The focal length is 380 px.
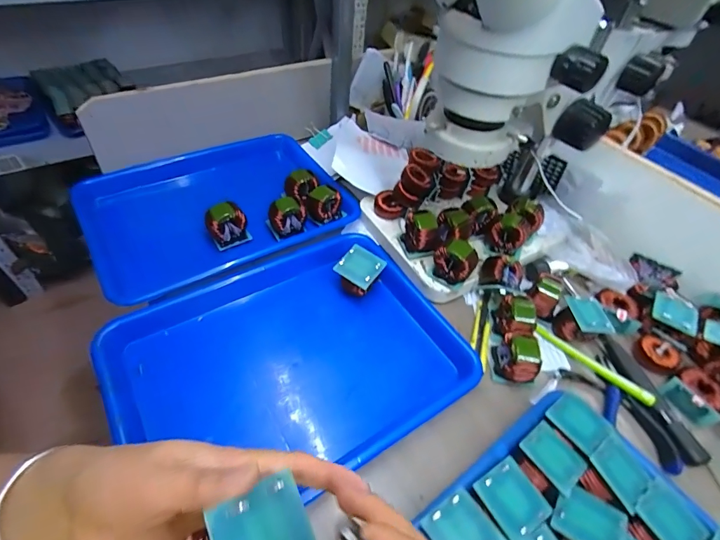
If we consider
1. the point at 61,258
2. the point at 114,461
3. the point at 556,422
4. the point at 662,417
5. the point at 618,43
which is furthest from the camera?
the point at 61,258

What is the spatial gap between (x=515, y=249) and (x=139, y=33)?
1310 millimetres

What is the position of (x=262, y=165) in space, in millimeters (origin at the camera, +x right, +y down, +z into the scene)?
(-170, -181, 659)

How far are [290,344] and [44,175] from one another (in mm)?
1133

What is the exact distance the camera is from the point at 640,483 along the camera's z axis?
31.8 centimetres

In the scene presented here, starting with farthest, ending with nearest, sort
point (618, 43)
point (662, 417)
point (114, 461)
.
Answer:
point (618, 43) → point (662, 417) → point (114, 461)

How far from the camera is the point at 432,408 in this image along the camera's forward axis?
0.366 metres

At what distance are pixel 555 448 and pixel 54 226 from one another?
1527 mm

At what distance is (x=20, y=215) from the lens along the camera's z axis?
3.854 feet

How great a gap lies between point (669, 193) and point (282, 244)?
51.8 centimetres

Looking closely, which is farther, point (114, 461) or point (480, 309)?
point (480, 309)

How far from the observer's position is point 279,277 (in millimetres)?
472

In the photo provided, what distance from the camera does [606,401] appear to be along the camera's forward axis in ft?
1.346

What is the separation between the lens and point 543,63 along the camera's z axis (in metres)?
0.332

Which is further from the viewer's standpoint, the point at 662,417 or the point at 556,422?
the point at 662,417

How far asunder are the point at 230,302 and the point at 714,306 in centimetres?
59.3

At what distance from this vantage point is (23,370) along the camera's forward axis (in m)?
1.273

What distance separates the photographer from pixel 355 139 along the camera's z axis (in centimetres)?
62.4

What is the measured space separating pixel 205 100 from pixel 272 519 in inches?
22.32

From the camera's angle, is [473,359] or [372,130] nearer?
[473,359]

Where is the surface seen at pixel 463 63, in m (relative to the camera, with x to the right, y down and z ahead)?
(0.091, -0.182, 0.337)

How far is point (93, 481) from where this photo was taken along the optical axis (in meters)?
0.180

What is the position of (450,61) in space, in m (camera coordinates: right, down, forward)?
(0.082, -0.188, 0.343)
